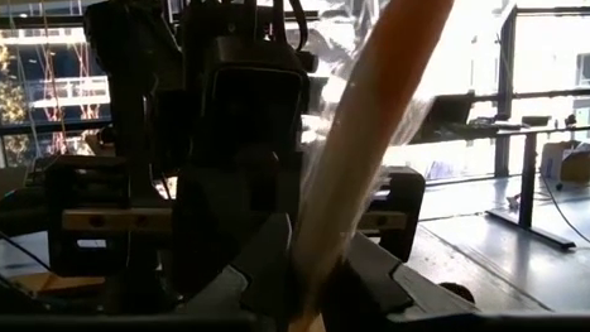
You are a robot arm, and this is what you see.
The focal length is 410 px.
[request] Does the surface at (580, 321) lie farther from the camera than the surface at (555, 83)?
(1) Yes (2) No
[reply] (2) No
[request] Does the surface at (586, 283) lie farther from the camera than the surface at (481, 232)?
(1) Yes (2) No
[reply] (2) No
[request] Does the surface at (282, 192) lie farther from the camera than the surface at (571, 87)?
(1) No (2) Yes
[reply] (1) No
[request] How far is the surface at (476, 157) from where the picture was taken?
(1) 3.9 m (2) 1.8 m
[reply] (1) 3.9 m
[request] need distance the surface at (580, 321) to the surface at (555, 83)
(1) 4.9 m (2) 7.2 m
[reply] (1) 4.9 m
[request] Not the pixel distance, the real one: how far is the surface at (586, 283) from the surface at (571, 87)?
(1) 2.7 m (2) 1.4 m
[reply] (1) 2.7 m
